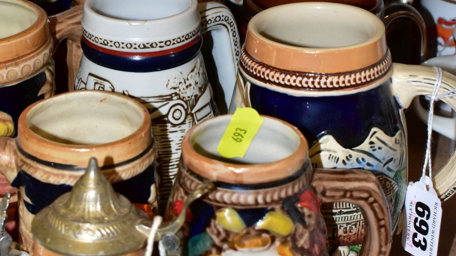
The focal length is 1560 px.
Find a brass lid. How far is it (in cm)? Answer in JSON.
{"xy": [90, 220], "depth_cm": 75.7}
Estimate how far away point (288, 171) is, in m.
0.781
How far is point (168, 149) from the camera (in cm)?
90.9
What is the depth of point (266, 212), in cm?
78.0
